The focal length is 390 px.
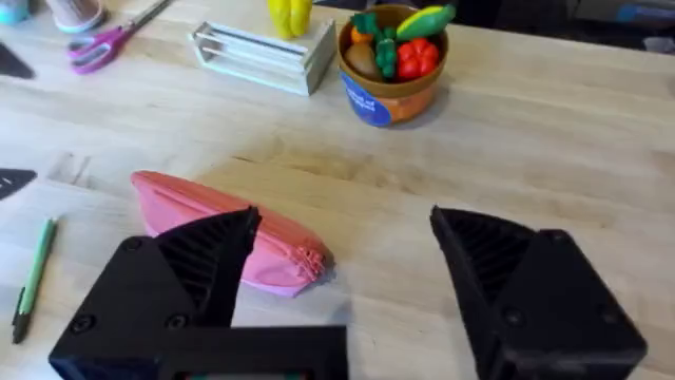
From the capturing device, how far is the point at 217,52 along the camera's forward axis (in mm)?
590

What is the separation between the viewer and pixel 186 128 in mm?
555

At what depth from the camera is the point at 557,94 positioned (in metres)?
0.557

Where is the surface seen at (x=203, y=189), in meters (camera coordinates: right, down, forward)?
(-0.148, 0.005, 0.411)

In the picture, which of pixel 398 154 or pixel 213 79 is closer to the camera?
pixel 398 154

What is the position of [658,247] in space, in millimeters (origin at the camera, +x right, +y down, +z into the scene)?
(368, 73, 448)

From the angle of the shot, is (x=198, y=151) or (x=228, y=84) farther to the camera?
(x=228, y=84)

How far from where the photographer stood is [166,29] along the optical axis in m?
0.650

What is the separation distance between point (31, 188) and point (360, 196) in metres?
0.443

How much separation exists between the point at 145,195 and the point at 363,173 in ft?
0.848

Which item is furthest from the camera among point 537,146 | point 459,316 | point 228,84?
point 228,84

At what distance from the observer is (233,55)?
592mm

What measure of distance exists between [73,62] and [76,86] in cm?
4.4

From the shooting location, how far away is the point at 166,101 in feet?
1.896

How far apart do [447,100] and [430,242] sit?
219 millimetres

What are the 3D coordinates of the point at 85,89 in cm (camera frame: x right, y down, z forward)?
(-39.6, -14.8, 59.6)

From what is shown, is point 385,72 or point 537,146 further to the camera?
point 537,146

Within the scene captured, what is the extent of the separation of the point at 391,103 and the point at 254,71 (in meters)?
0.234

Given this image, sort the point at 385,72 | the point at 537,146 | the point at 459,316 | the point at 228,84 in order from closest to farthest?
the point at 459,316 → the point at 385,72 → the point at 537,146 → the point at 228,84

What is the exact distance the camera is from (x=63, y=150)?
0.545 metres

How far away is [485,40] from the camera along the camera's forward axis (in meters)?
0.612

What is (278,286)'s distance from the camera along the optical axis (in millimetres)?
408

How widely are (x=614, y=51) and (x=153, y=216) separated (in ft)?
2.270
